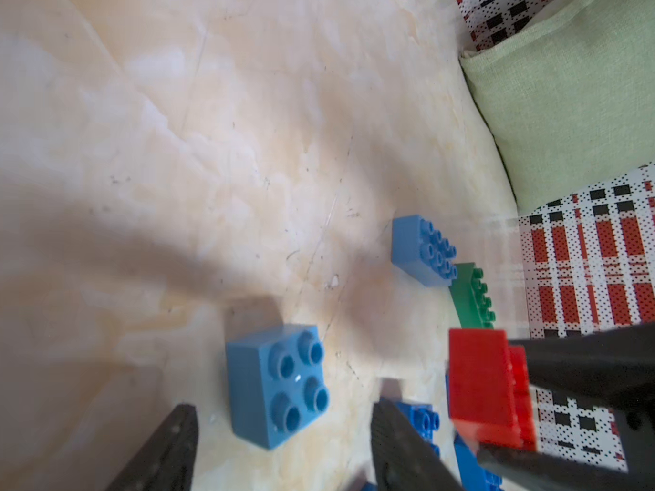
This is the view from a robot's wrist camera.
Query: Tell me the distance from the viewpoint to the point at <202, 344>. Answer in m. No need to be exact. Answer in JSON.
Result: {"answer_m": 0.11}
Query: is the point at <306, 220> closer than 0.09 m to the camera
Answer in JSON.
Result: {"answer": false}
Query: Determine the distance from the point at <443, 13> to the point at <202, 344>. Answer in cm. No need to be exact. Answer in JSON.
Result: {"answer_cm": 49}
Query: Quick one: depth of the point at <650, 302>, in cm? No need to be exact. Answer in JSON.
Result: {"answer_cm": 64}
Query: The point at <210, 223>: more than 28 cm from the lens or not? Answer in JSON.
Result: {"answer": false}
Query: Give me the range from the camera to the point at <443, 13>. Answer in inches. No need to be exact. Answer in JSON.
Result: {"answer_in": 17}
